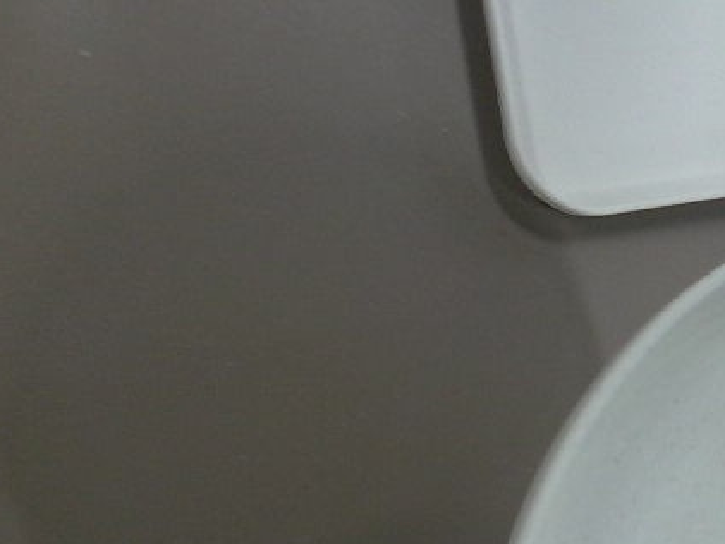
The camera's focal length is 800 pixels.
The estimated depth of the point at <662, 543> from the camera is 18 centimeters.
The distance from the camera to the point at <677, 493> is 18 centimeters.
The camera is separated from the point at <629, 60> by 33 centimeters.
The scene depth at the point at <59, 88> is 27 centimeters.
The point at <499, 16> appears at a camera distance of 31 centimeters.
